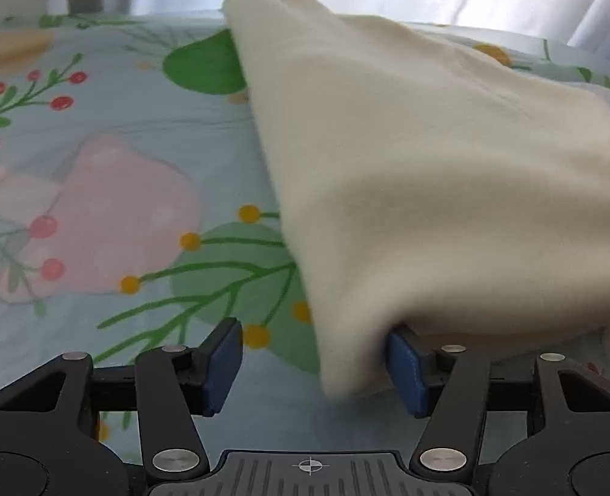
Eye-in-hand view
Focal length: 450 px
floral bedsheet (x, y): [35, 183]
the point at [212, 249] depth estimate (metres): 0.199
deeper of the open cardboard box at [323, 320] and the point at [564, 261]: no open cardboard box in this image
